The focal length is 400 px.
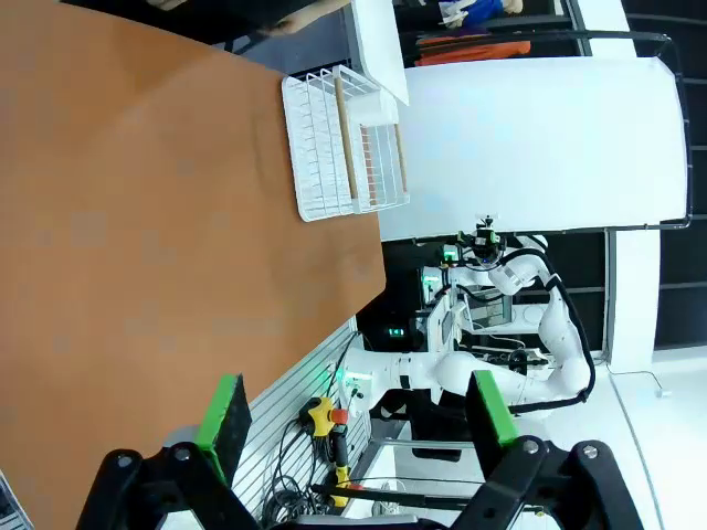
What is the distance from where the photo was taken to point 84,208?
0.36 meters

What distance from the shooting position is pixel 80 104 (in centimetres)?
34.2

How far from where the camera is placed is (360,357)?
3.907 feet

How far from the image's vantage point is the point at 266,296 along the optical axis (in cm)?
68.3

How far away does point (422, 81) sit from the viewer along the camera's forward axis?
188.5 centimetres

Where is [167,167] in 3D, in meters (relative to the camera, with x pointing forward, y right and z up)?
(0.476, -0.244, 0.136)

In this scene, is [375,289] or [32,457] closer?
[32,457]

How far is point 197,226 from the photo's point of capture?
1.740 ft

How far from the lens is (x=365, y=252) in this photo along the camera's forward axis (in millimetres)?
1153

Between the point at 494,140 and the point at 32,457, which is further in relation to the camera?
the point at 494,140

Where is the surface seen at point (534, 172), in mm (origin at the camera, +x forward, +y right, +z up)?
(1855, 919, 499)

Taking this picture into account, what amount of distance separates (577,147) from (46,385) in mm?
2157

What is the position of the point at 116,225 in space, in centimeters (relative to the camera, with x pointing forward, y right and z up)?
(40.0, -27.0, 5.1)

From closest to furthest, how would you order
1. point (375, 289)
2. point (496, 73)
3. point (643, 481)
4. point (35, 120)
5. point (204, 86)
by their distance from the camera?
point (35, 120) → point (204, 86) → point (375, 289) → point (496, 73) → point (643, 481)

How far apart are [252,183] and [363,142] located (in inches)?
23.32

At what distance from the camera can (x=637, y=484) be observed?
2225mm

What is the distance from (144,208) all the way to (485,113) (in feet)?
5.99

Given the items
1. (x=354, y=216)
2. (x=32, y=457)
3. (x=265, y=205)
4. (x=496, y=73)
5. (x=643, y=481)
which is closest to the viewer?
(x=32, y=457)

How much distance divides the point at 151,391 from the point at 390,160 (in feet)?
3.85

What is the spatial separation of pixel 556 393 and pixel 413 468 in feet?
8.07

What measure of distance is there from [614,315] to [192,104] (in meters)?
4.64

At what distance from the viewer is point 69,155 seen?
0.34 m

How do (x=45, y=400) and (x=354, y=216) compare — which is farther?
(x=354, y=216)
